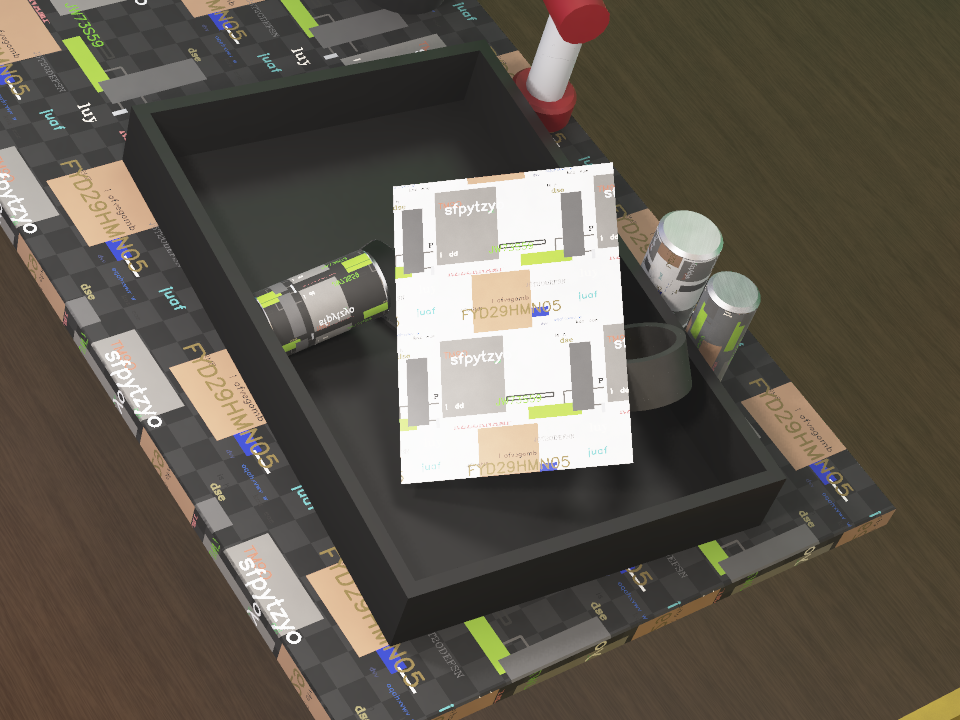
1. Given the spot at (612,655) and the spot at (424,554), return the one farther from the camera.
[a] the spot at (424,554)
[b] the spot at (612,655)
b
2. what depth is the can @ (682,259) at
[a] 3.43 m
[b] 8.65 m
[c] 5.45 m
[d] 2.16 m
d
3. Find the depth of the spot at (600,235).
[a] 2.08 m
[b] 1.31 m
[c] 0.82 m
a
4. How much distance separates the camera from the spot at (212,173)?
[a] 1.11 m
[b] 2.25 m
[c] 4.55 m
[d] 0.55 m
b
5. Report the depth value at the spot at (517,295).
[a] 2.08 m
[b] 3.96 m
a
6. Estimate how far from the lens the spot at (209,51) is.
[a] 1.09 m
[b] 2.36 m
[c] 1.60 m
b
